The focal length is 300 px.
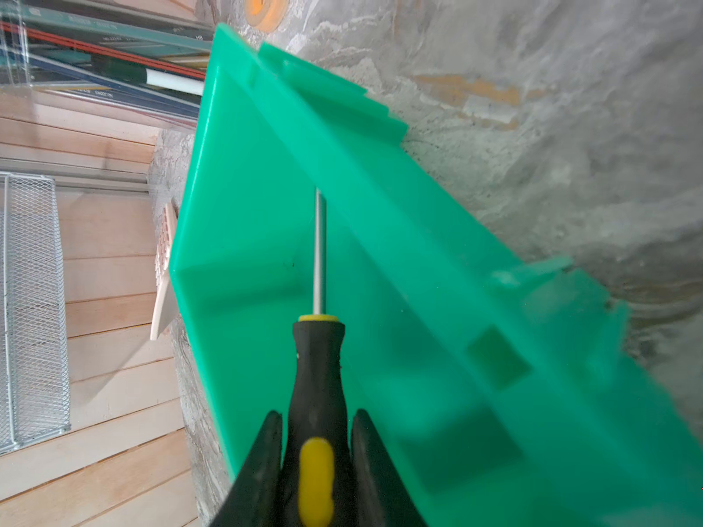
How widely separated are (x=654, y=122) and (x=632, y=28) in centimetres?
2.5

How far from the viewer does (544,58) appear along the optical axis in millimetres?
104

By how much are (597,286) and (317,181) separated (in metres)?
0.091

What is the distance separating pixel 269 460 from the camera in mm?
67

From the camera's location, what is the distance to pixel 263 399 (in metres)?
0.130

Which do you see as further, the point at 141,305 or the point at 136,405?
the point at 141,305

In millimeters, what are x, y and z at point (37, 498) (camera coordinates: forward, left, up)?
(362, 436, -307)

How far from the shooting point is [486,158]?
11.7 centimetres

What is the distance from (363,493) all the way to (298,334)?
44 millimetres

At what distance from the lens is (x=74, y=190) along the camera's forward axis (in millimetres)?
476

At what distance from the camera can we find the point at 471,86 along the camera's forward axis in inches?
4.67

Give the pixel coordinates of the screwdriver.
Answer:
(318, 365)

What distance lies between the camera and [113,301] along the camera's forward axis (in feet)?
1.570

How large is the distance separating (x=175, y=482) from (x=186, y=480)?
0.017 metres

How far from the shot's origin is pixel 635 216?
9.3cm

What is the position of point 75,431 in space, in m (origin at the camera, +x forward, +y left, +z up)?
(0.406, 0.423, -0.241)

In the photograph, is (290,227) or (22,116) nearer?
(290,227)

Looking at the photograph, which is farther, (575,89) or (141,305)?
(141,305)
